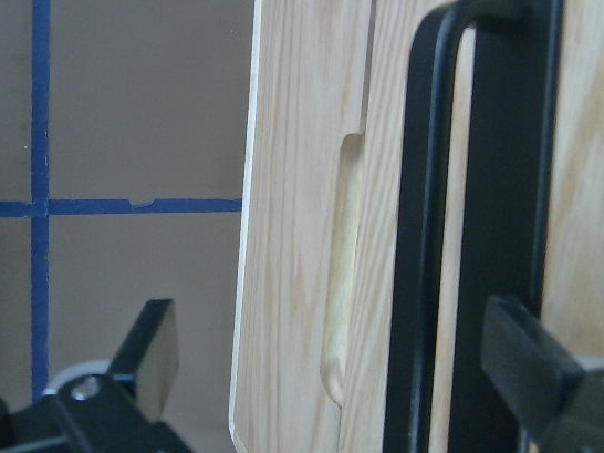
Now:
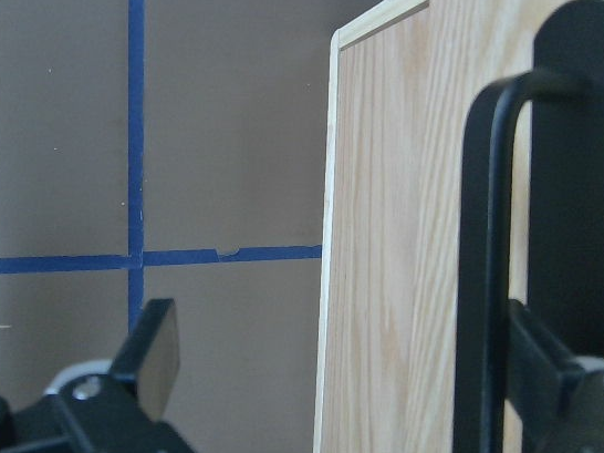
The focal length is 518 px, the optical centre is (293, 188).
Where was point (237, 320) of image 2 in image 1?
[151, 273]
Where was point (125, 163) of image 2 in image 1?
[28, 103]
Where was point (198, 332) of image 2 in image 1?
[109, 284]
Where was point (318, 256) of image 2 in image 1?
[236, 209]
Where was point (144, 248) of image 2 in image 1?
[49, 196]
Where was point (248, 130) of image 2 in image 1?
[165, 75]
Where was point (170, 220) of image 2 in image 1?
[79, 167]
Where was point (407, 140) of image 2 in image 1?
[319, 83]
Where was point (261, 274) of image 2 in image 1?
[177, 225]
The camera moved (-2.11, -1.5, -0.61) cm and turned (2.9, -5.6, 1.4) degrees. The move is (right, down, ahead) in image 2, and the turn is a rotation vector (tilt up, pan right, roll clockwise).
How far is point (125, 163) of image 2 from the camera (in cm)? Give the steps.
In image 1: (28, 103)
Lens distortion: small
Corrected for the turn = (28, 103) rotated by (-2.9, 5.6, -1.4) degrees = (89, 138)
Shift in x = 89 - 125 = -36 px
Pixels from centre = 89 - 293 = -204 px
Depth = (focal length · move right - pixels from centre · move ahead) / shift = (518 · (-2.11) - (-204) · (-0.61)) / (-36) = (-1092.98 - 124.44) / (-36) = -1217.42 / (-36) = 33.8 cm
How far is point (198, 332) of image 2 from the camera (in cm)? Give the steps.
In image 1: (109, 284)
Lens distortion: small
Corrected for the turn = (109, 284) rotated by (-2.9, 5.6, -1.4) degrees = (165, 312)
Shift in x = 165 - 198 = -33 px
Pixels from centre = 165 - 293 = -128 px
Depth = (focal length · move right - pixels from centre · move ahead) / shift = (518 · (-2.11) - (-128) · (-0.61)) / (-33) = (-1092.98 - 78.08) / (-33) = -1171.06 / (-33) = 35.5 cm
